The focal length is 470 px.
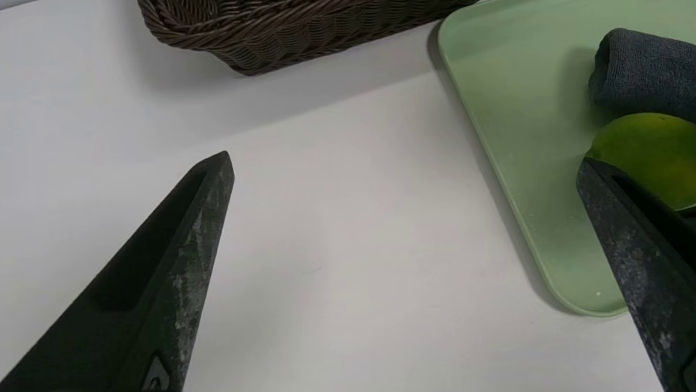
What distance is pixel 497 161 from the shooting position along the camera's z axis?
351 millimetres

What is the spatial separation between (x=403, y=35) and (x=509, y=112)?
0.380 ft

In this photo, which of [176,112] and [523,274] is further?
[176,112]

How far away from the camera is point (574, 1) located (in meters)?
0.395

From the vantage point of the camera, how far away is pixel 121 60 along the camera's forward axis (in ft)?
1.393

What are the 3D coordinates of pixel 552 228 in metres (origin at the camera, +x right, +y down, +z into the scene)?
(0.148, 0.024, 0.328)

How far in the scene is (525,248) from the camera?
328mm

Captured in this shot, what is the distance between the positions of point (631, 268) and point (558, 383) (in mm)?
237

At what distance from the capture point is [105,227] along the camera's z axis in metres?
0.368

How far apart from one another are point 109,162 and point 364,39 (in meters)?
0.236

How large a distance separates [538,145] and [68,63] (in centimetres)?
41.8

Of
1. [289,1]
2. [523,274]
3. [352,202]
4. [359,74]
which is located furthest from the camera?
[359,74]

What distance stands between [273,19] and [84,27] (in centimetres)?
25.2

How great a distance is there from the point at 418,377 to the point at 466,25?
289 millimetres

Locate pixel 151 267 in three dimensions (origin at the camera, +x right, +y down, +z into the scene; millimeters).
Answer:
(-35, 13, 84)

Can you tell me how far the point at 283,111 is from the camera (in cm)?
38.8

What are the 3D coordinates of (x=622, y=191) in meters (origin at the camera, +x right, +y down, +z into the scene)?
(0.063, -0.001, 0.103)

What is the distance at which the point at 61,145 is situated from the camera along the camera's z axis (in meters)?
0.399

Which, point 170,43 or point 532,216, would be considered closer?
point 170,43

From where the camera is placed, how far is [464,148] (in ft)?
1.180

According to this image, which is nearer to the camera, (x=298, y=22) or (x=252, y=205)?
(x=298, y=22)

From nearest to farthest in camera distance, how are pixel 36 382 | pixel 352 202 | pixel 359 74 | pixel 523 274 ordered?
pixel 36 382
pixel 523 274
pixel 352 202
pixel 359 74

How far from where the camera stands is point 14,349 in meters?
0.342
